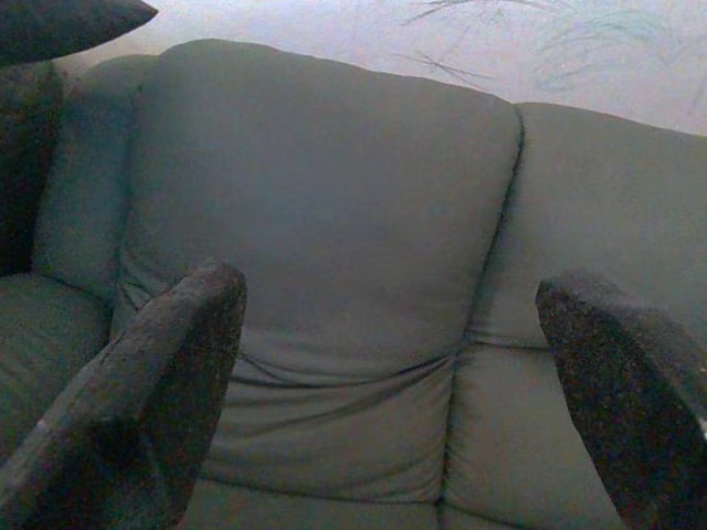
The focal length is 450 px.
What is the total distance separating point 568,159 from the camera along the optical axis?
0.596m

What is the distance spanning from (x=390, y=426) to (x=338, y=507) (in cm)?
11.2

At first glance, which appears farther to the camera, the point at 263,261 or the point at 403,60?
the point at 403,60

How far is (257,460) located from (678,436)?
0.537m

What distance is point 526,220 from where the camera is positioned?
585mm

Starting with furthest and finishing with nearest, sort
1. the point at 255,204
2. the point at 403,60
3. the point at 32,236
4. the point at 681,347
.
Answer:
the point at 403,60, the point at 32,236, the point at 255,204, the point at 681,347

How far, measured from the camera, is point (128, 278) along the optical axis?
0.577 meters

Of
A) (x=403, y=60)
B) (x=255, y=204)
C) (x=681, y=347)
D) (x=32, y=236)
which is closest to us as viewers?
(x=681, y=347)

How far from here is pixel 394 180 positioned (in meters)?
0.540

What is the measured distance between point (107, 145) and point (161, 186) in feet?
0.447

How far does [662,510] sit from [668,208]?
0.630 meters

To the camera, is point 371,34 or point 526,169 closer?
point 526,169

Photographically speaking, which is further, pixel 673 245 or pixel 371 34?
pixel 371 34

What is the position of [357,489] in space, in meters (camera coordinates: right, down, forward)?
(0.000, 0.284, 0.546)

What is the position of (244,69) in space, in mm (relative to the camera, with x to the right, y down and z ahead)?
(-143, -244, 560)

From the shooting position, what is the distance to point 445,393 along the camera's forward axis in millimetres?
599

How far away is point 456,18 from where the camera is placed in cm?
73.0

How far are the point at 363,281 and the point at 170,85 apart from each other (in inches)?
13.80

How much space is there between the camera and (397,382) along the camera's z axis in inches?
22.61

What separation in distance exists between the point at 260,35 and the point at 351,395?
587 mm

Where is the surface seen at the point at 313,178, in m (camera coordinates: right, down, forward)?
(-0.052, -0.098, 0.527)

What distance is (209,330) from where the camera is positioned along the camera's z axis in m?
0.077

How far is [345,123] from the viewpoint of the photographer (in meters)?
0.542
